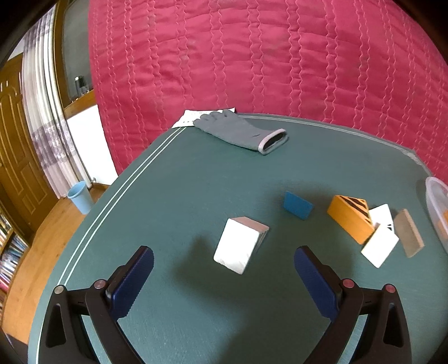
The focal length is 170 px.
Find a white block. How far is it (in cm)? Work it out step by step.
Location: (238, 246)
Endpoints: (222, 233), (254, 251)
Size in pixels = √((254 − 222)² + (251 − 233)²) = 37 px
Real size ≈ 3.1 cm
Depth = focal length × real size / size in pixels = 170 × 3.1 / 37 = 14.2 cm
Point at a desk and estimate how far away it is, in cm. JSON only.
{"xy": [182, 182], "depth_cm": 23.0}
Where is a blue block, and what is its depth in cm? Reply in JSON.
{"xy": [297, 205], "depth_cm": 16.5}
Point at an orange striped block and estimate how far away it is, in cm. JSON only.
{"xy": [350, 217], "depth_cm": 14.1}
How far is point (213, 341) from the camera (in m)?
0.09
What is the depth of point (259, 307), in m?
0.11
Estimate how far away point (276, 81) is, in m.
0.35
